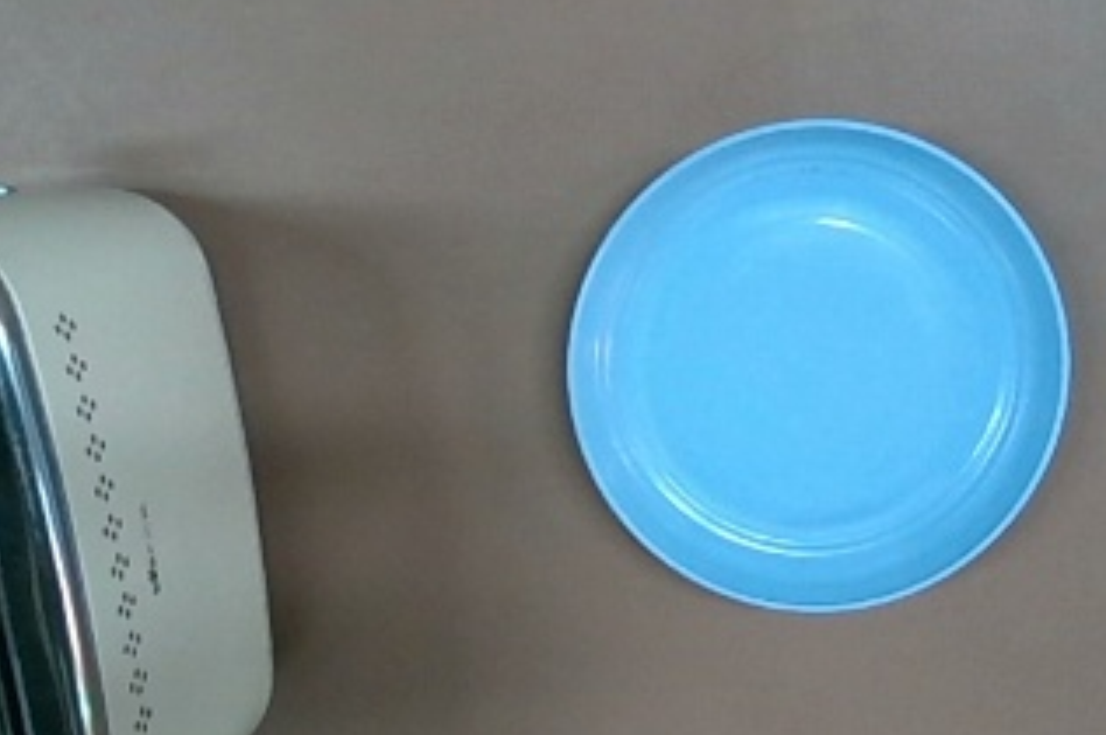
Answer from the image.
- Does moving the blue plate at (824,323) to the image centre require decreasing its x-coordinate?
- yes
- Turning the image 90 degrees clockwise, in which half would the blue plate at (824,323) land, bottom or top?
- bottom
